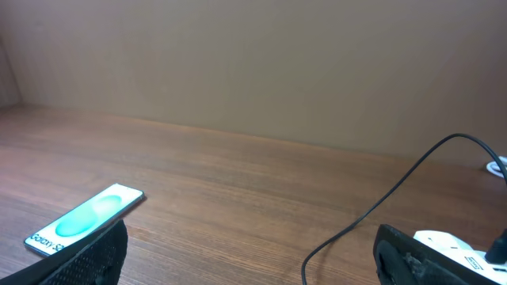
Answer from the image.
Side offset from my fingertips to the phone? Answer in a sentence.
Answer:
Measured sideways from the fingers, the position of the phone is 22.2 cm left.
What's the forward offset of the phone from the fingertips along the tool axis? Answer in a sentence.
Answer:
The approach depth from the fingertips to the phone is about 21.8 cm.
